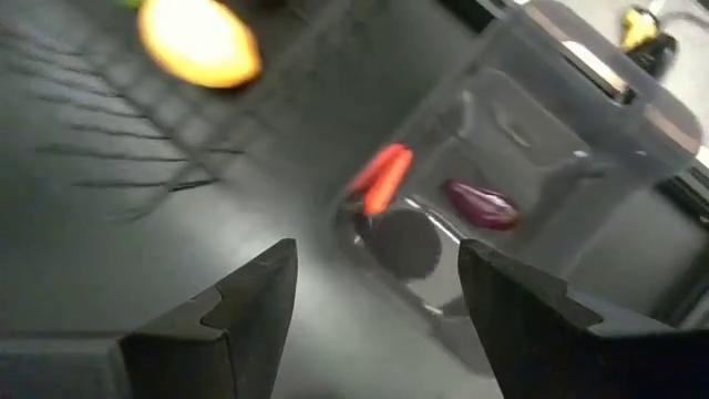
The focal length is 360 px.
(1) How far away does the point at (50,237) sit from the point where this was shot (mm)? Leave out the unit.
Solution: 284
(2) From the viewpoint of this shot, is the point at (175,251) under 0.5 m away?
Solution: Yes.
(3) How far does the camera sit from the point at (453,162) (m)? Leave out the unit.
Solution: 0.286
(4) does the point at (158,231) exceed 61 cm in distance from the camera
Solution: No.
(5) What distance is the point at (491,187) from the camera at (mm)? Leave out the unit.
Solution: 284
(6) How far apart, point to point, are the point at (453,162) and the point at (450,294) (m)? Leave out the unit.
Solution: 0.103
